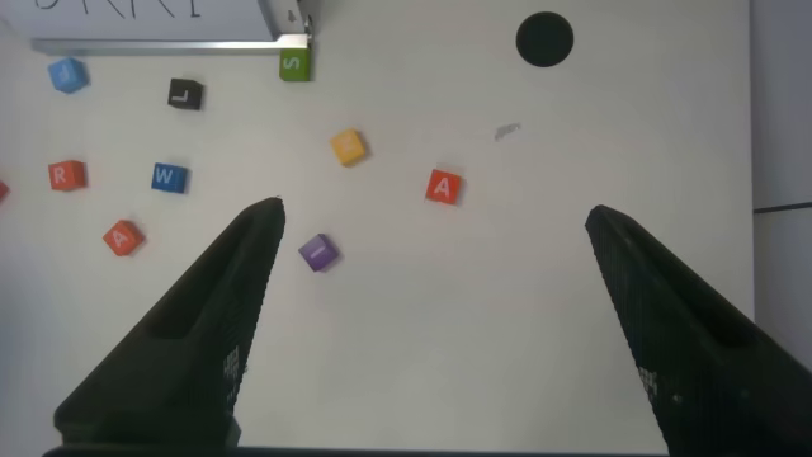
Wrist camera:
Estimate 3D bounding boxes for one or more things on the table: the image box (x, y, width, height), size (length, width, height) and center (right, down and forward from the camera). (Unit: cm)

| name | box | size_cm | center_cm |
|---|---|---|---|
| green letter cube | [279, 48, 32, 33] | [3.2, 3.2, 1.7] | [-11.9, -17.5, 44.8] |
| black letter cube | [167, 79, 37, 31] | [3.2, 3.1, 1.6] | [-24.5, -14.8, 45.9] |
| dark blue letter cube | [151, 162, 37, 32] | [3.2, 2.9, 1.5] | [-26.3, -5.6, 45.8] |
| light blue letter cube | [48, 57, 41, 37] | [3.6, 3.5, 1.5] | [-39.0, -17.6, 47.3] |

